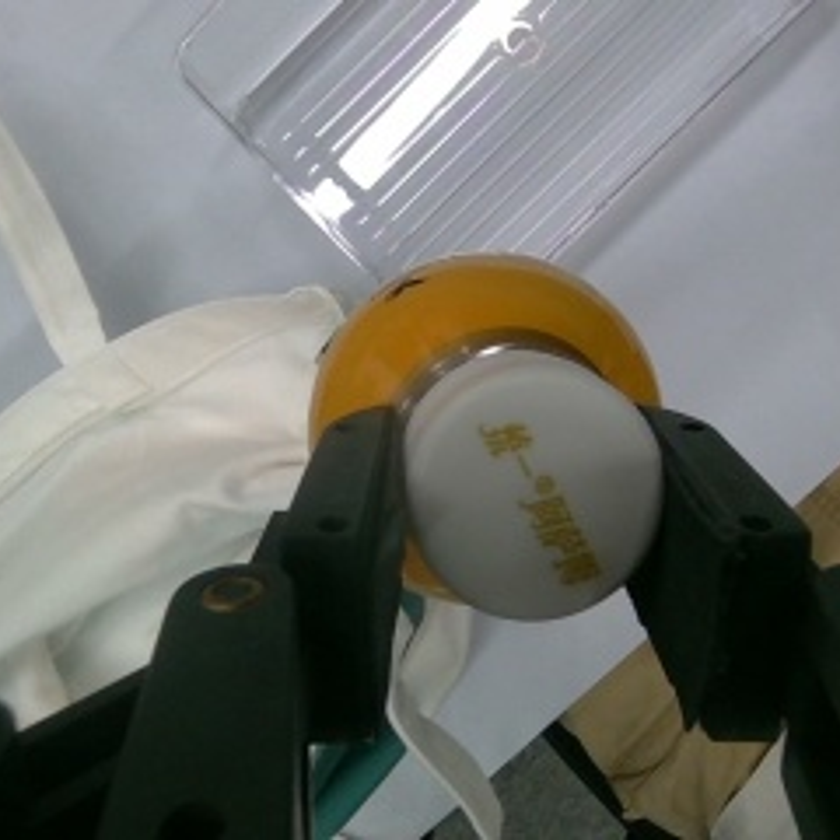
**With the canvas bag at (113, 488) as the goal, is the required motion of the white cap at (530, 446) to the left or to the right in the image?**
left

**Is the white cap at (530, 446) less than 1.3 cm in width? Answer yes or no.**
No.

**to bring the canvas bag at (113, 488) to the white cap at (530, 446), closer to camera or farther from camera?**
closer

